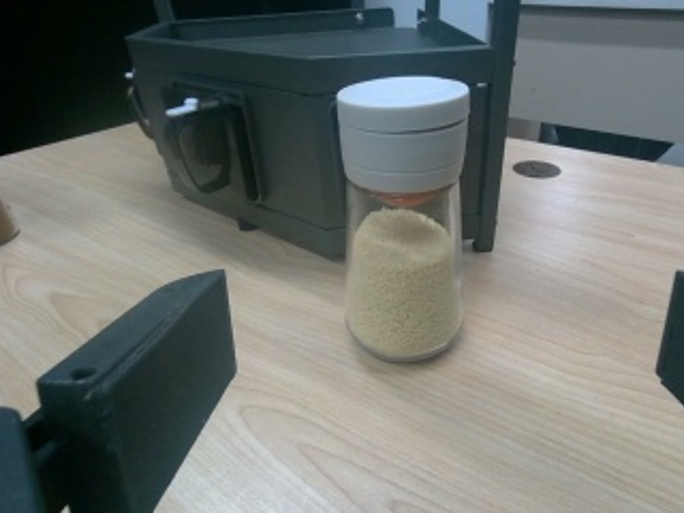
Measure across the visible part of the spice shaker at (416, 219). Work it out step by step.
Physical span ≈ 5.7 cm
Opposite edges: (349, 219), (460, 219)
Span in the image = 460 - 349 = 111 px
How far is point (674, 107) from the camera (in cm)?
139.5
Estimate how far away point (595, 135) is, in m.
1.72
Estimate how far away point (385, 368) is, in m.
0.27
